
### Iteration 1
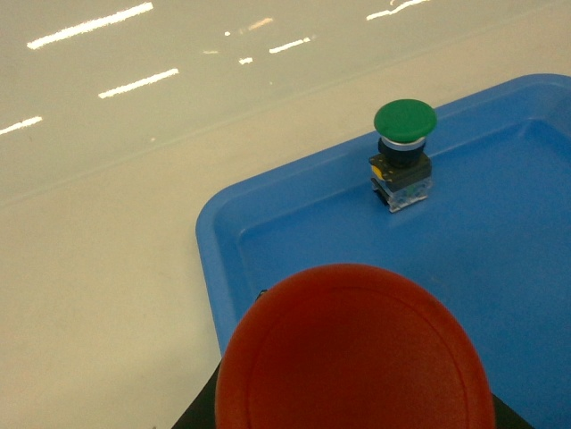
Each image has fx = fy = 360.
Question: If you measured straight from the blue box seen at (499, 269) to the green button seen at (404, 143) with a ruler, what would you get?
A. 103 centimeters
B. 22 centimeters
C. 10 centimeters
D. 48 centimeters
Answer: C. 10 centimeters

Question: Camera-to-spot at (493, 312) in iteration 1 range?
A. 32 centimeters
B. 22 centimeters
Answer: B. 22 centimeters


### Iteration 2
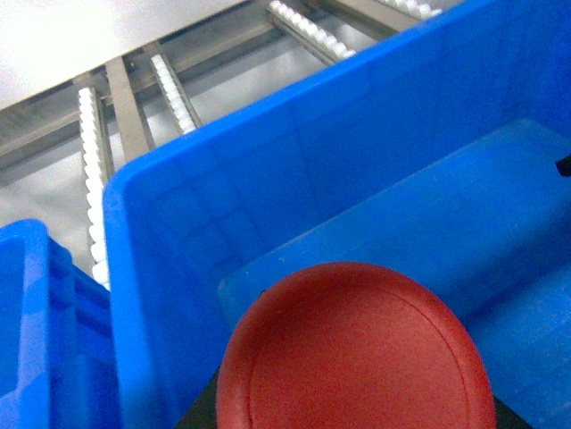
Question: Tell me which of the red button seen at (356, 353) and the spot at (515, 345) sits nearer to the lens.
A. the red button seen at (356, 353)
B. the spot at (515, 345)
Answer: A. the red button seen at (356, 353)


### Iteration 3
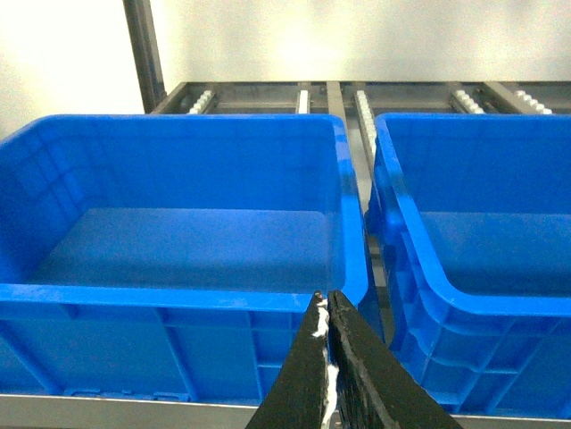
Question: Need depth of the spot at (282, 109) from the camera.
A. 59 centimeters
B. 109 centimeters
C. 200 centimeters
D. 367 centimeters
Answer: B. 109 centimeters

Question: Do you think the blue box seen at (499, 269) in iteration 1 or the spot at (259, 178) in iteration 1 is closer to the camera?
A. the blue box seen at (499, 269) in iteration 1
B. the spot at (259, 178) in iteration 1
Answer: A. the blue box seen at (499, 269) in iteration 1

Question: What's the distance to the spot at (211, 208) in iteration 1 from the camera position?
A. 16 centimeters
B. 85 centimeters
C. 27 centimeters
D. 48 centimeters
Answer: C. 27 centimeters

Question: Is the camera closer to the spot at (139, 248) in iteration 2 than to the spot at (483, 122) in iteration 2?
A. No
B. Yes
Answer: B. Yes

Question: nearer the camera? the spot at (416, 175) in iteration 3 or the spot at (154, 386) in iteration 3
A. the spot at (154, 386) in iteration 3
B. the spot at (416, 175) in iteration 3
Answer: A. the spot at (154, 386) in iteration 3

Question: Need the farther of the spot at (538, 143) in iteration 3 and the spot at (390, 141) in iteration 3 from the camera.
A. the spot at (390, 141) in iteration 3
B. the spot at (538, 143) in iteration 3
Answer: B. the spot at (538, 143) in iteration 3

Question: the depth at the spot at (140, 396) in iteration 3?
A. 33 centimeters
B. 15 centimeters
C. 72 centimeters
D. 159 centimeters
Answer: A. 33 centimeters

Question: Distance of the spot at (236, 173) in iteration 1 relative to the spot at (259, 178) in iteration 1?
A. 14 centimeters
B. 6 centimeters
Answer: B. 6 centimeters

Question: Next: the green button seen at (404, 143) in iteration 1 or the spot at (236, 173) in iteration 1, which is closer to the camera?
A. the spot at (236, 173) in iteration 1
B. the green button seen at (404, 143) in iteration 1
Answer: B. the green button seen at (404, 143) in iteration 1

